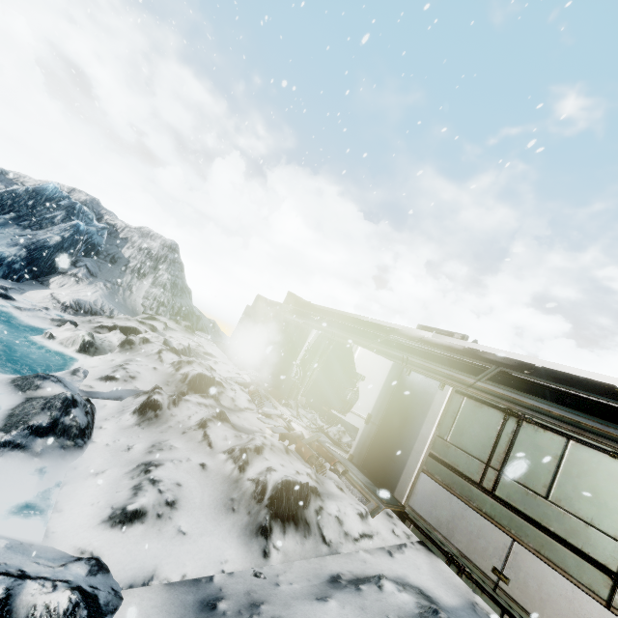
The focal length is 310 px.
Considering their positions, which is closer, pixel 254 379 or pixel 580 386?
pixel 580 386

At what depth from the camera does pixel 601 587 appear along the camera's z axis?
394 cm

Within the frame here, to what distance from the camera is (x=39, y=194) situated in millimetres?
17234

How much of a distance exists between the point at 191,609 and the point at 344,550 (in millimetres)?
2511

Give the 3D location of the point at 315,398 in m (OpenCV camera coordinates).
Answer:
(0.35, 5.04, 17.42)

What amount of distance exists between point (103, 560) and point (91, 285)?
15.9 metres

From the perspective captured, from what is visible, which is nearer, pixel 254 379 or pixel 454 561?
pixel 454 561

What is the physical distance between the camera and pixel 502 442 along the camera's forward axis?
546 cm

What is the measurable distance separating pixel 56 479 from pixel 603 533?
7.68 meters

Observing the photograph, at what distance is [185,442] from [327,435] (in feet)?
14.7

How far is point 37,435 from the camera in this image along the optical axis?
490cm

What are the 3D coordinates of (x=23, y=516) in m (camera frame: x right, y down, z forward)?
(-3.64, 2.64, 3.94)

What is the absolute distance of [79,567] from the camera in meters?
3.27

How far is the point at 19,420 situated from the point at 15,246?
13.9 m

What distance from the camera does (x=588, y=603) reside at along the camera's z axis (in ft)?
13.0

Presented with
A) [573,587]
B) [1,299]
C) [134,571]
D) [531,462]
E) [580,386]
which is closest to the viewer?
[134,571]

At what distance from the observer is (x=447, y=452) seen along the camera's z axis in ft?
20.0

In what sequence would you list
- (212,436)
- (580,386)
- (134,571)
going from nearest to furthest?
(134,571) < (212,436) < (580,386)

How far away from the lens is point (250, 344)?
1595cm

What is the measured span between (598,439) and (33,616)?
718 cm

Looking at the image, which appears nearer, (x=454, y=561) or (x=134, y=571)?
(x=134, y=571)

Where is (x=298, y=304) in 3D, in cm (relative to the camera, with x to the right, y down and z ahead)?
(-64, -28, 1959)

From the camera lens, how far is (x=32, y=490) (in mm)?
4238
